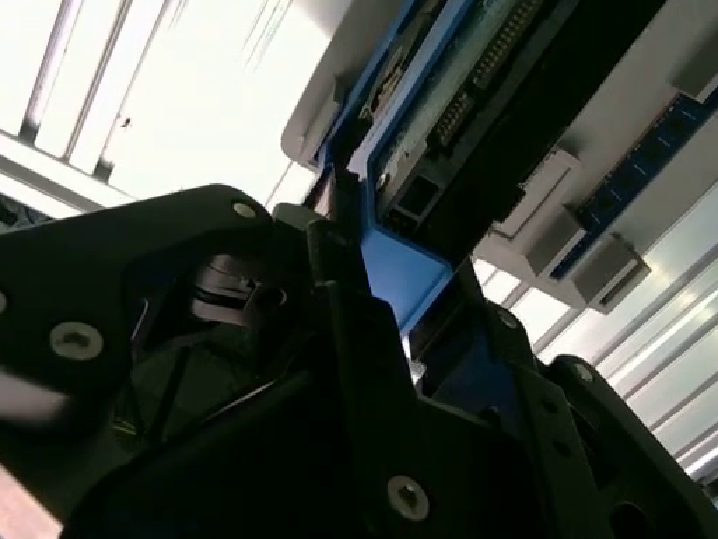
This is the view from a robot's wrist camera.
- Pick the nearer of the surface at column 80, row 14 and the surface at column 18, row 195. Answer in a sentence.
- Of the surface at column 80, row 14 and the surface at column 18, row 195, the one in front from the camera's view is the surface at column 80, row 14.
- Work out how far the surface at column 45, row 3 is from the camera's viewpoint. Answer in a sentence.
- The image puts the surface at column 45, row 3 at a depth of 9.8 inches.
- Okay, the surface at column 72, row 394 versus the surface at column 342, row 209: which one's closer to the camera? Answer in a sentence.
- Comparing how far the surface at column 72, row 394 and the surface at column 342, row 209 are from the camera, the nearer is the surface at column 72, row 394.
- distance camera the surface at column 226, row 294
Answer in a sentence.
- Measured from the camera, the surface at column 226, row 294 is 4.2 inches away.
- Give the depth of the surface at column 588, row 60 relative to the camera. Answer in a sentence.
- The estimated depth of the surface at column 588, row 60 from the camera is 4.0 inches.
